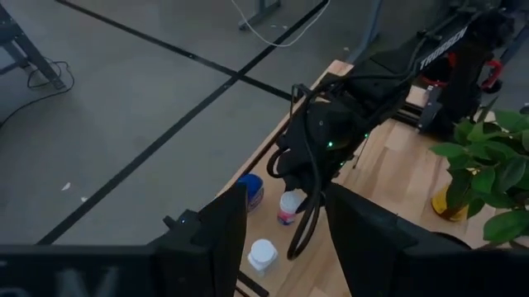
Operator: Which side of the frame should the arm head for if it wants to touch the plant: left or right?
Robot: Right.
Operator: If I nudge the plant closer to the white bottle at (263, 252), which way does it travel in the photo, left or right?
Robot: Left.
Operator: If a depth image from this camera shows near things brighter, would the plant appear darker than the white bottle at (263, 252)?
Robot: No.
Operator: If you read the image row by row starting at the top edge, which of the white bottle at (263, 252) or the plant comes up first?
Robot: The plant.
